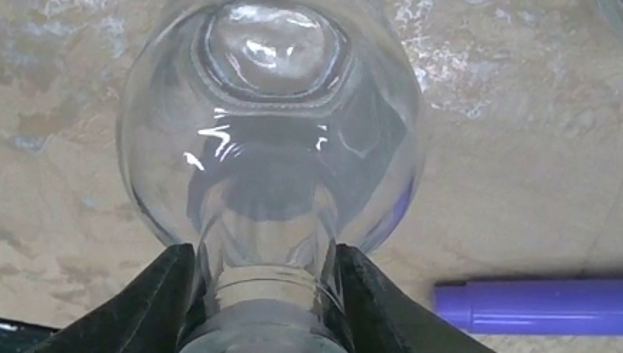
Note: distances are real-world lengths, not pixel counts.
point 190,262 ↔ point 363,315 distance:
4 cm
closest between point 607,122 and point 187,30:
point 187,30
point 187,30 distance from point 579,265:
31 cm
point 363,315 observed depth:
11 cm
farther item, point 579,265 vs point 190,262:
point 579,265
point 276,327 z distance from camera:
10 cm
